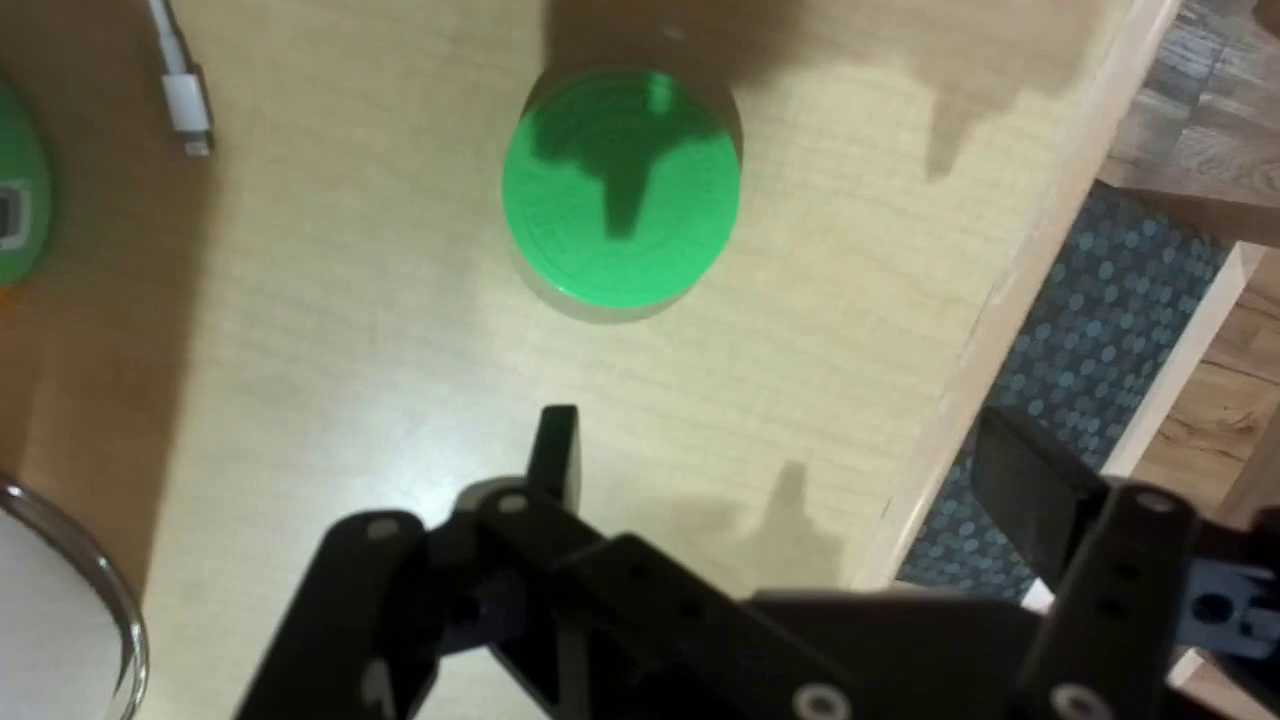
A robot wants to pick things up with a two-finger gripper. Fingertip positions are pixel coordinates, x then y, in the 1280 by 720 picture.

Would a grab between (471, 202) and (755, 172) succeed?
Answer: Yes

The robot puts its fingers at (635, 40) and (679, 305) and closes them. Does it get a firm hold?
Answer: Yes

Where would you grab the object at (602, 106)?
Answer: [[502, 268], [733, 102]]

